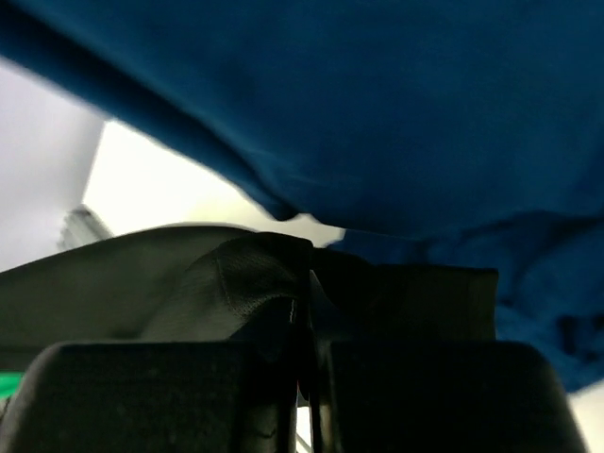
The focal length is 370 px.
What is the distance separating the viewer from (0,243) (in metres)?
0.675

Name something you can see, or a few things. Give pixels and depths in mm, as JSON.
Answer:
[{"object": "blue shirt", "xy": [377, 94], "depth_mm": 125}]

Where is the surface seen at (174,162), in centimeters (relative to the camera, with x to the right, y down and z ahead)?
(-19.5, -10.0, 54.5)

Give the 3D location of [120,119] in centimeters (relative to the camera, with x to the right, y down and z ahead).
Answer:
(-6.3, -3.8, 12.4)

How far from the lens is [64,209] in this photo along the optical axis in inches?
28.78

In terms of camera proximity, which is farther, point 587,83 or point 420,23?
point 587,83

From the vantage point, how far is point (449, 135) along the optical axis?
0.493 feet

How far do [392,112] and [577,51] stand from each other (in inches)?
2.55

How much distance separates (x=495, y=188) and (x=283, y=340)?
0.147m

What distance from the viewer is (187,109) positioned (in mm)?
111

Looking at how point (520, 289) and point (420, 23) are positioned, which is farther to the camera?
point (520, 289)

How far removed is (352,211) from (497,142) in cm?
7.0

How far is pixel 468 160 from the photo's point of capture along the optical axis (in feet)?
0.538

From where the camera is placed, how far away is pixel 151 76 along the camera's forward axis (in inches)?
3.77

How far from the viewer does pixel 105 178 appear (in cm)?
66.5

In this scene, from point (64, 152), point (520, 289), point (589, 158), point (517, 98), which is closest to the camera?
point (517, 98)

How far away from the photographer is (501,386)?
31 millimetres

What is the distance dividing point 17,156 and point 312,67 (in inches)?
28.60
